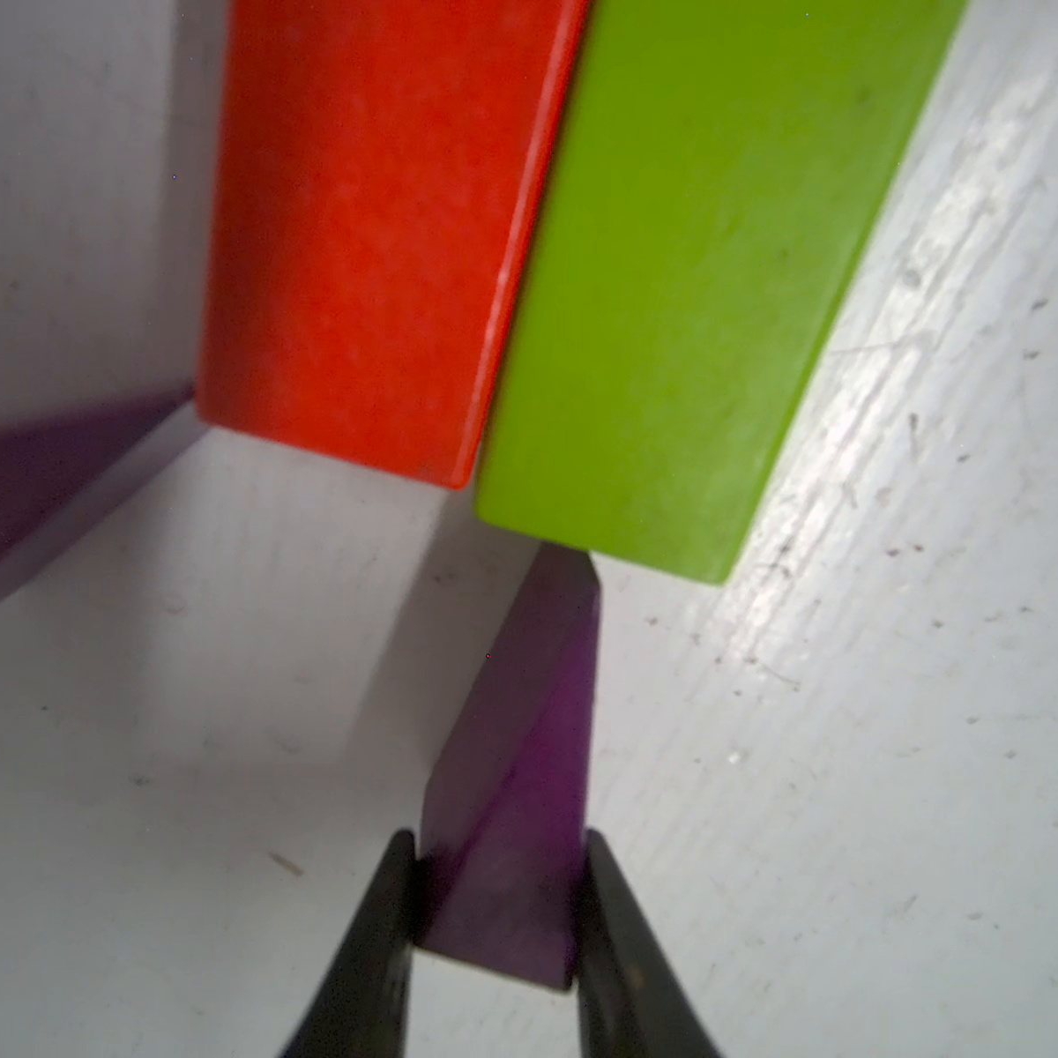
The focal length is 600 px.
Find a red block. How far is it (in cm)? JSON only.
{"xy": [389, 104], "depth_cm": 5.1}
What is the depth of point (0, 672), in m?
0.109
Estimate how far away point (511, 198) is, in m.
0.053
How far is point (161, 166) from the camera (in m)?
0.080
